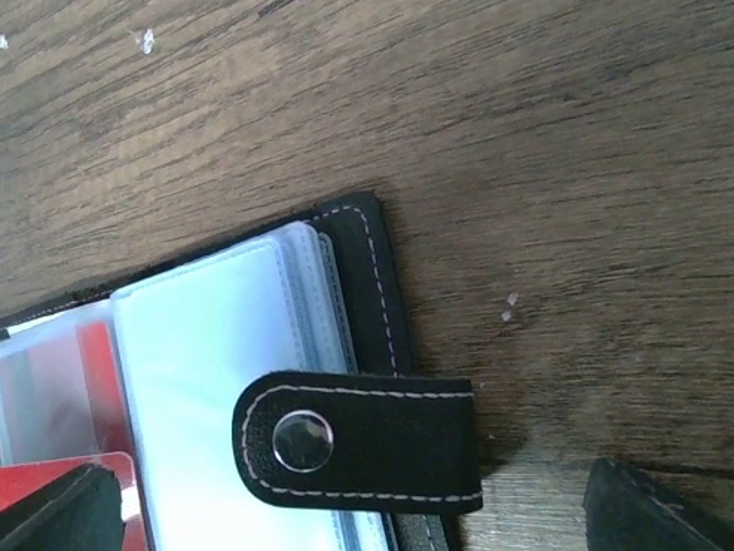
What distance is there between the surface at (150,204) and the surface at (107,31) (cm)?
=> My estimate is 5.3 cm.
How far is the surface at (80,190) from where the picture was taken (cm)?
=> Around 17.0 cm.
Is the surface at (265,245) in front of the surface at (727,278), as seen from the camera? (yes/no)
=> No.
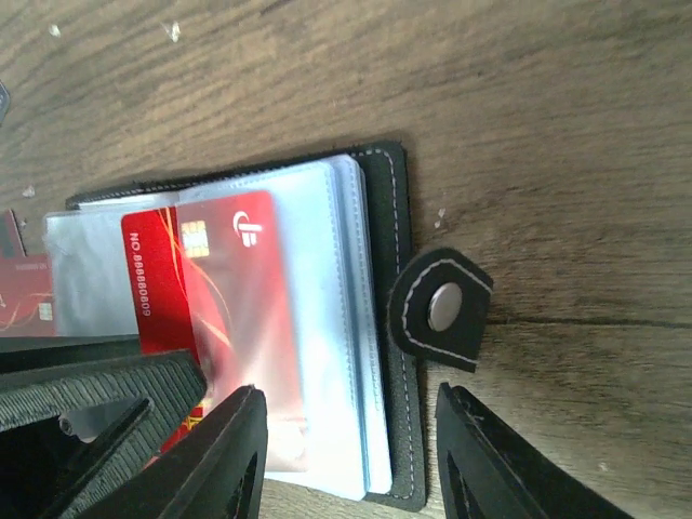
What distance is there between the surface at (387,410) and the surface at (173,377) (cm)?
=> My estimate is 6.2 cm.
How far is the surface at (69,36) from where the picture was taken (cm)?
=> Around 18.0 cm.
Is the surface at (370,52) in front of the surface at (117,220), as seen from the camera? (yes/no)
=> Yes.
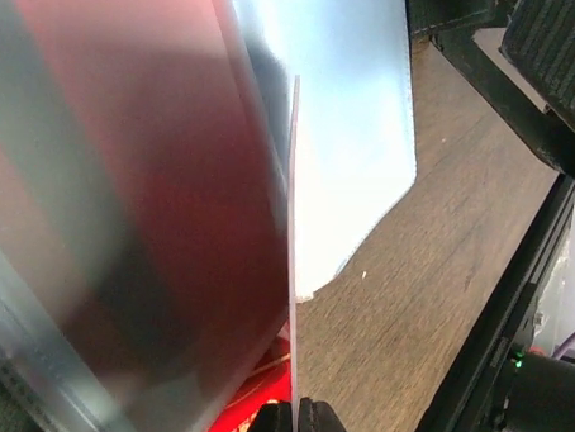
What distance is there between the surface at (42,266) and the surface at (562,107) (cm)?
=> My estimate is 10.3 cm.
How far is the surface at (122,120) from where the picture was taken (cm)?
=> Around 7.4 cm.
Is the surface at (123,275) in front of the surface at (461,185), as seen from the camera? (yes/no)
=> Yes.
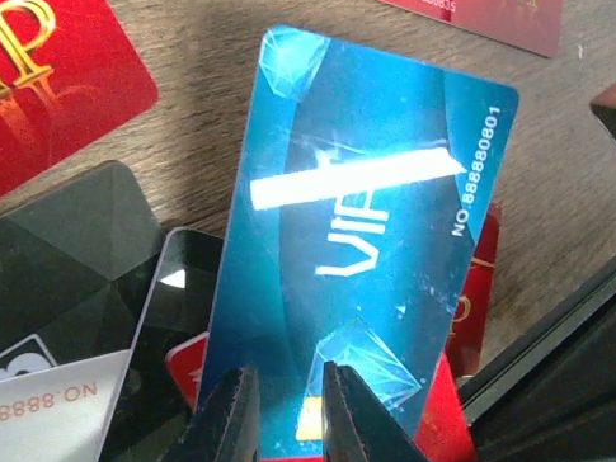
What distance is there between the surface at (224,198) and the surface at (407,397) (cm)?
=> My estimate is 6.1 cm.
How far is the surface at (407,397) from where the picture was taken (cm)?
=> Around 11.4 cm.
